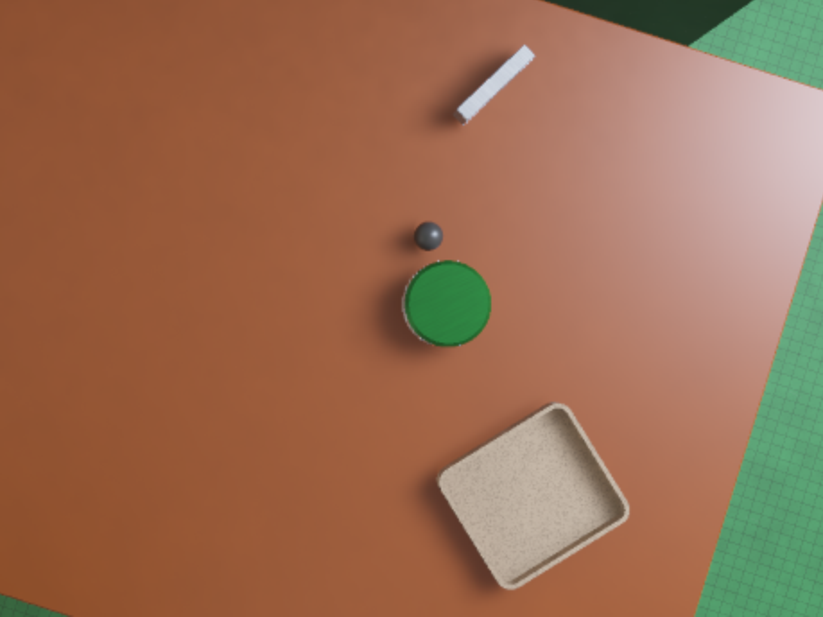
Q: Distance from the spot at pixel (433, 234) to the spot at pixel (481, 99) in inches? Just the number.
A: 5.5
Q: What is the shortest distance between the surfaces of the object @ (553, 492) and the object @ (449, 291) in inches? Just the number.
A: 3.8
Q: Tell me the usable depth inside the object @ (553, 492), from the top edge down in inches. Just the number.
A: 0.7
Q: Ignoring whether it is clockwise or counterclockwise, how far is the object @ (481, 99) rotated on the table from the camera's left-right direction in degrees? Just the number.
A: 44
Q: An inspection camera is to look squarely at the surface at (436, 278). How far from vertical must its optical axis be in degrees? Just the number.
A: 1
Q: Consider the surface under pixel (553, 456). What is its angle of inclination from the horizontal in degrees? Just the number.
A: 0
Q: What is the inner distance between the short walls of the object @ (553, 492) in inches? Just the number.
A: 5.5
